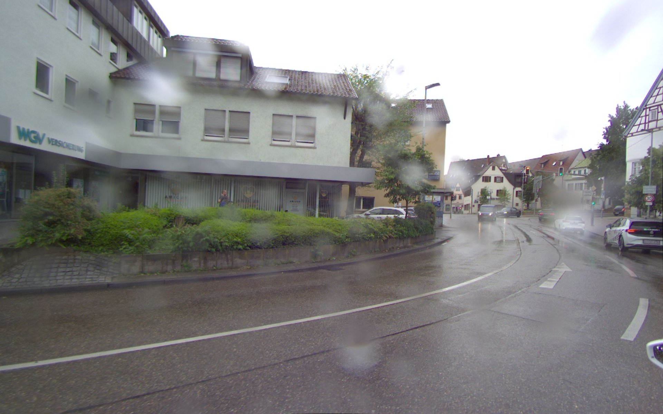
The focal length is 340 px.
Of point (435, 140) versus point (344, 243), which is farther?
point (435, 140)

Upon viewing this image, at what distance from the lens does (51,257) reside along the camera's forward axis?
270 inches

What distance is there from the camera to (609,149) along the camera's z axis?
6001cm

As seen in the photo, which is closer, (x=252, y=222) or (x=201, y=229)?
(x=201, y=229)

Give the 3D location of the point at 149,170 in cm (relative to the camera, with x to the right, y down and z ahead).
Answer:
(-891, -180, 1637)

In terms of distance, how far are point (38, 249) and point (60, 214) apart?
0.76 meters

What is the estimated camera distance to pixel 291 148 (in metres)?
17.0

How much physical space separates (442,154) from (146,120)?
22131 millimetres

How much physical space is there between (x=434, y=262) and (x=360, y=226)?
2860 mm

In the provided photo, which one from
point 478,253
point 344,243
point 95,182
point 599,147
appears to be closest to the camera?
point 344,243

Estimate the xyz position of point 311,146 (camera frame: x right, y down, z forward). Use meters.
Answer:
(-1.15, -3.06, 17.08)

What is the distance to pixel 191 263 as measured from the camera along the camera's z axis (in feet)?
26.5

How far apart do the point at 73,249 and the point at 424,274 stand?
46.3ft

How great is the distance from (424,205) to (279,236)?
9892 millimetres

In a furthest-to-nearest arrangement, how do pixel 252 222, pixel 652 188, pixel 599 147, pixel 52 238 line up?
pixel 599 147 > pixel 652 188 > pixel 252 222 > pixel 52 238

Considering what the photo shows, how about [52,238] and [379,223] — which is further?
[379,223]

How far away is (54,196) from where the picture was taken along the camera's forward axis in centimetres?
717

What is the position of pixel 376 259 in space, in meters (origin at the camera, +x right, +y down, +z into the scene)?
(1.58, 1.79, 12.55)

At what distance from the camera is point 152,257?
7.63 metres

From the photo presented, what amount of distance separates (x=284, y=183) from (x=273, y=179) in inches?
25.3

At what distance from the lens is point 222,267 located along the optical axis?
8470mm

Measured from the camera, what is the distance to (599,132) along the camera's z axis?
207 ft

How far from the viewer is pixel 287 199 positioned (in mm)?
17748
